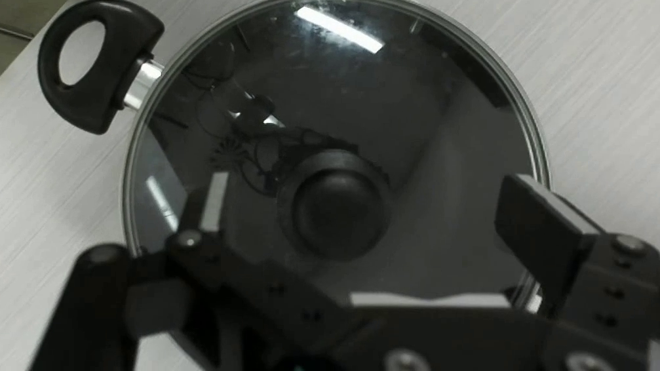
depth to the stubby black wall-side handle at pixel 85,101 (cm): 29
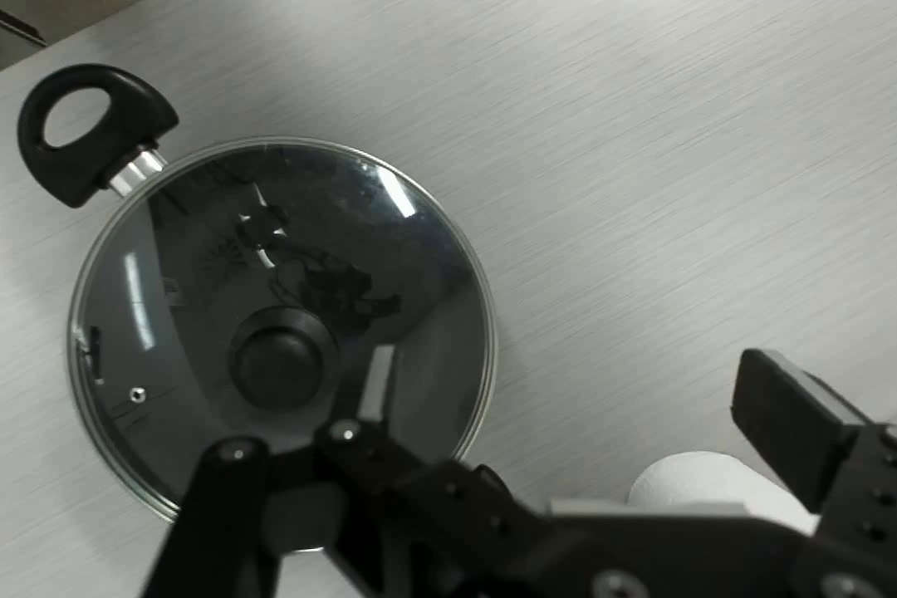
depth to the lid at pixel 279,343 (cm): 31
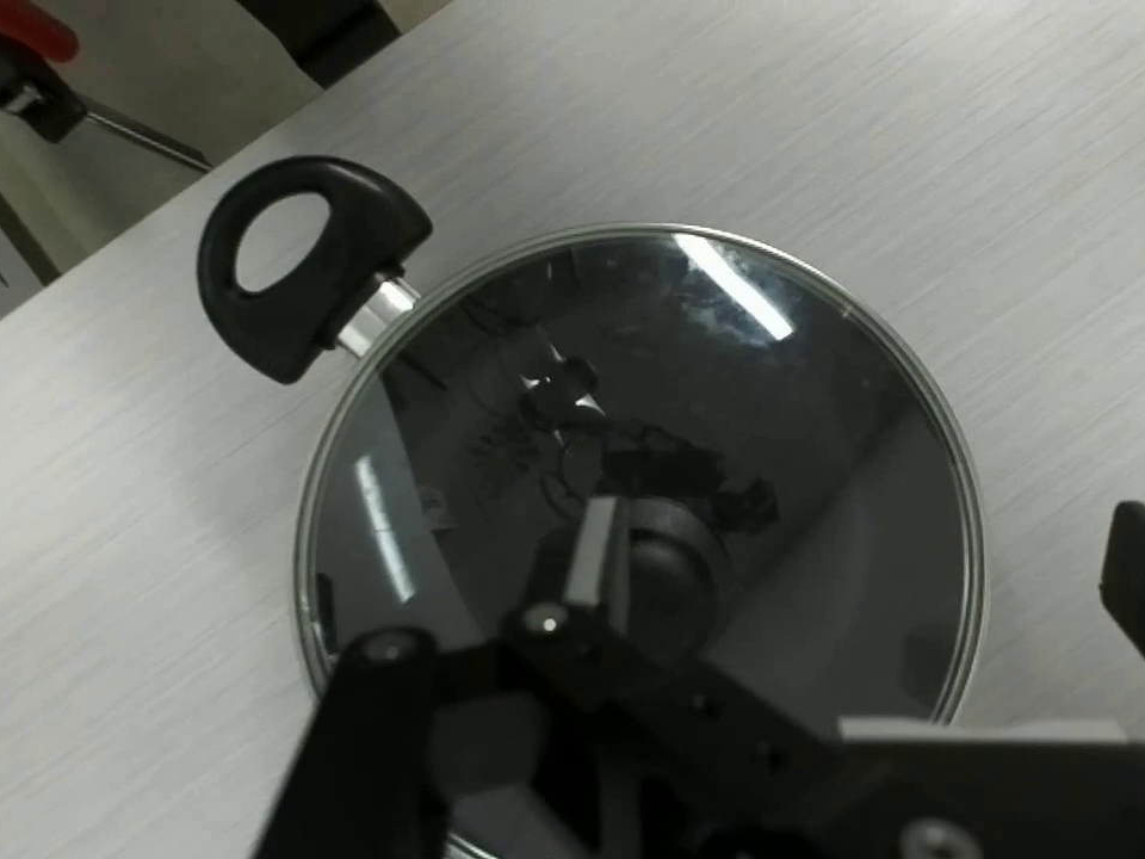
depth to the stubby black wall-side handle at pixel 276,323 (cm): 31
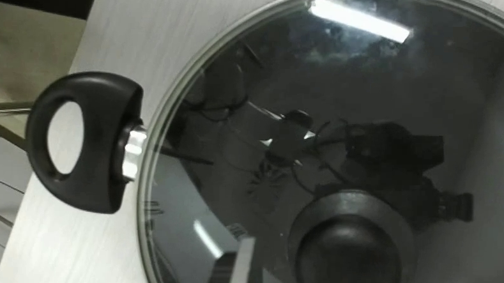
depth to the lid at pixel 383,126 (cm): 24
